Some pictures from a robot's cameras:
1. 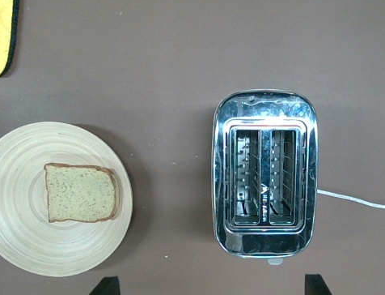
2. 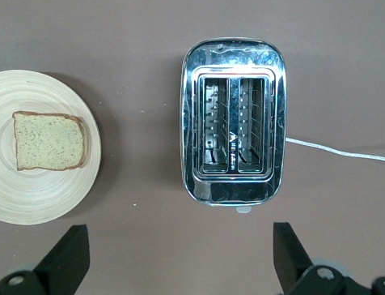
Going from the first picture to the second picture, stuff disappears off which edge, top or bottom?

top

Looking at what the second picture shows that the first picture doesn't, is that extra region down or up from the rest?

down

